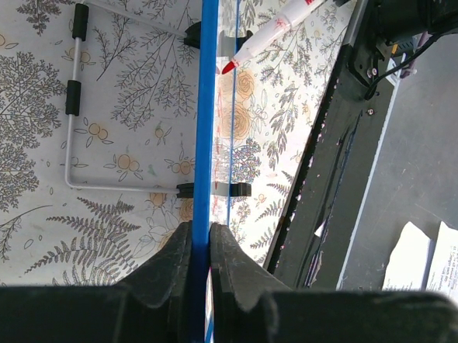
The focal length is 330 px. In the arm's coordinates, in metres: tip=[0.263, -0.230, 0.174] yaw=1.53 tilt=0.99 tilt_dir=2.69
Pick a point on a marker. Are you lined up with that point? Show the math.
Marker: pixel (278, 27)
Where the gripper would land if lowered straight down: (109, 210)
Offset right in the picture ~ 0.024 m
Offset up in the picture ~ 0.090 m
Picture right, in the arm's axes = (cos(yaw), sin(yaw)) = (cos(1.53), sin(1.53)) = (0.041, 0.999)
Picture up, in the arm's axes = (-sin(yaw), cos(yaw)) = (-0.999, 0.041)
Move = offset right * picture right + offset up * picture up = 0.024 * (0.041, 0.999) + 0.090 * (-0.999, 0.041) = (-0.089, 0.028) m
New position = tip + move = (0.263, -0.230) + (-0.089, 0.028) = (0.174, -0.202) m
Distance to move = sqrt((-0.089)**2 + 0.028**2) = 0.093 m
Lined up (within 0.02 m)? 0.093 >= 0.02, so no
